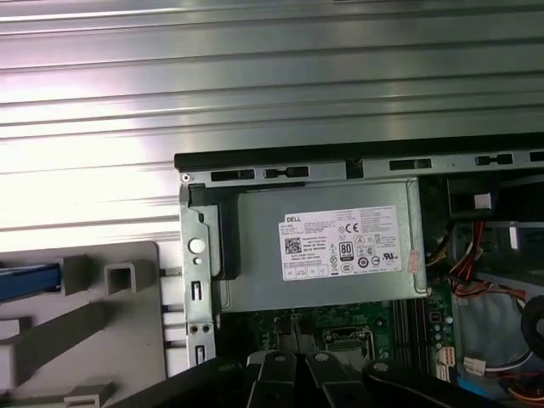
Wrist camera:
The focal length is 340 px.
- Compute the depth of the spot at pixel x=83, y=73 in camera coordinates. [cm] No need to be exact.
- 38 cm
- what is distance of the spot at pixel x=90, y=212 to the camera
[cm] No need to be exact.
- 37 cm
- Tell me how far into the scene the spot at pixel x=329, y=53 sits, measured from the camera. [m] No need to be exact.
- 0.38 m
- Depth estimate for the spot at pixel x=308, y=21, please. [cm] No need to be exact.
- 39 cm
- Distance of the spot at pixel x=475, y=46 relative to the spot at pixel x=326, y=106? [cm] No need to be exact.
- 19 cm
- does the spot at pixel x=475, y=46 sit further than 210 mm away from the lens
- yes
